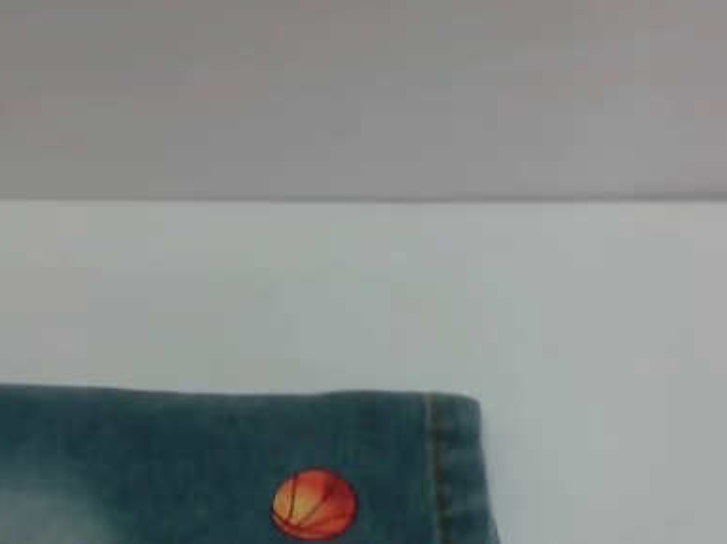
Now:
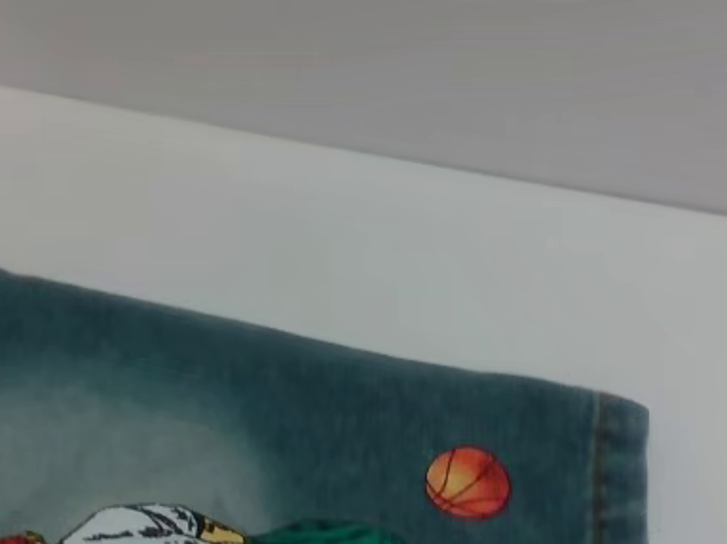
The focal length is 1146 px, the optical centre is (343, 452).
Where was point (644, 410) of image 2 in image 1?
[474, 402]
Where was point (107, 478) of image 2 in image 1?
out of view
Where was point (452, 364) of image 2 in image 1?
[287, 392]
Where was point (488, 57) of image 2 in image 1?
[272, 90]
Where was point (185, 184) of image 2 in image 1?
[5, 262]
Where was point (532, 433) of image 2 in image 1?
[371, 445]
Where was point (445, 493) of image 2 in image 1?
[292, 519]
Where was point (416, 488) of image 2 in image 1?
[264, 519]
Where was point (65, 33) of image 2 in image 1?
out of view
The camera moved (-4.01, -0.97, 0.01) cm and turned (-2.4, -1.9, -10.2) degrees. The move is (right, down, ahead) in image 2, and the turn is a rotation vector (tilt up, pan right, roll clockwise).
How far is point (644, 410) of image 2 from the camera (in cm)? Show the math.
In image 1: (474, 402)
Lens distortion: small
Corrected for the turn = (474, 402) rotated by (2.4, 1.9, 10.2) degrees = (524, 381)
Parallax in x = 524 − 644 = -120 px
Pixels from centre = 524 − 343 = 181 px
Depth = (focal length × move right − pixels from centre × move ahead) ÷ parallax = (1146 × (-4.01) − 181 × 0.01) ÷ (-120) = (-4595.46 − 1.81) ÷ (-120) = -4597.27 ÷ (-120) = 38.3 cm
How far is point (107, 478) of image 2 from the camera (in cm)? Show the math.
In image 1: out of view, so can't triangulate
Depth by eye ≈ 37.6 cm
